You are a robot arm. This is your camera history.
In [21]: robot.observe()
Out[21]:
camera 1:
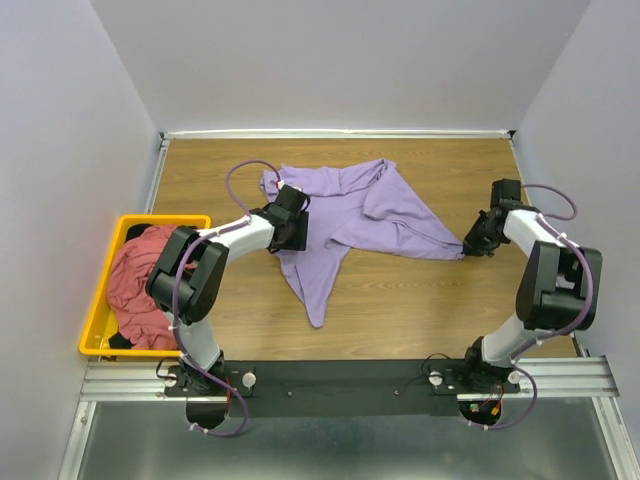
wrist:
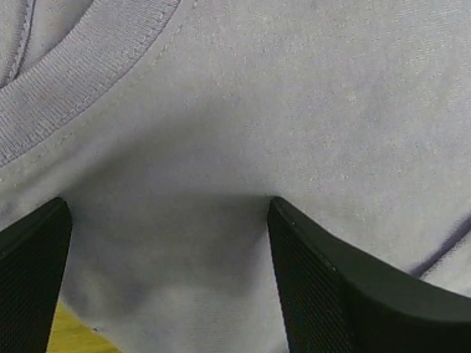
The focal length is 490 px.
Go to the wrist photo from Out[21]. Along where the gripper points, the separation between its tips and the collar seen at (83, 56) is 0.023 meters.
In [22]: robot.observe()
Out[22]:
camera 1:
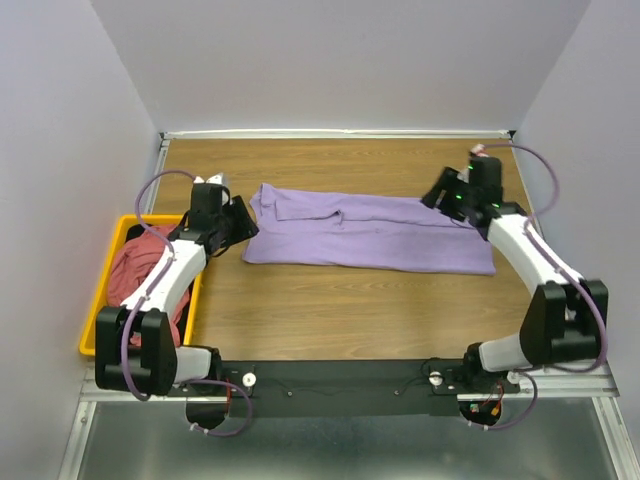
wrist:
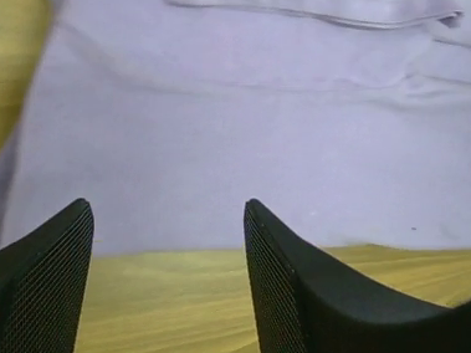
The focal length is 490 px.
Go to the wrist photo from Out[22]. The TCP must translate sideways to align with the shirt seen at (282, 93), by 0.064 meters right.
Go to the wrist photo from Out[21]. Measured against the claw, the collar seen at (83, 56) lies left.
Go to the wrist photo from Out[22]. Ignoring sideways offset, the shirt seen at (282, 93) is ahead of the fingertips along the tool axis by 0.128 meters.
